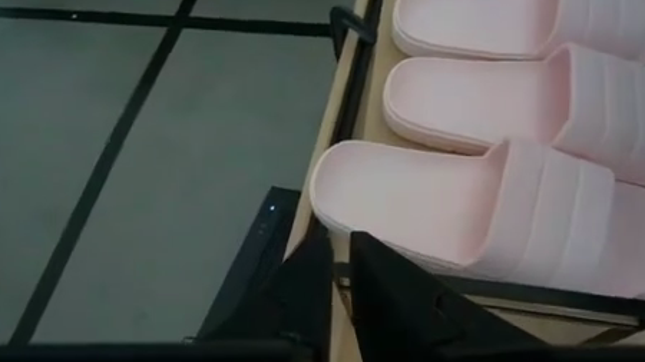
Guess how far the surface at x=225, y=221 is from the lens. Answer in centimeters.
146.0 centimeters
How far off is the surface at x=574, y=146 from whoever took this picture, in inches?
13.0 inches
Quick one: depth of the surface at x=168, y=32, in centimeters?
192.6 centimeters
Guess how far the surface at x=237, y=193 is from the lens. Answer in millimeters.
1505 millimeters
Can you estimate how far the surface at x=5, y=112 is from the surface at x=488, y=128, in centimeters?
206.4 centimeters
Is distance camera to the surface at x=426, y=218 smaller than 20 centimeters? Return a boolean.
False
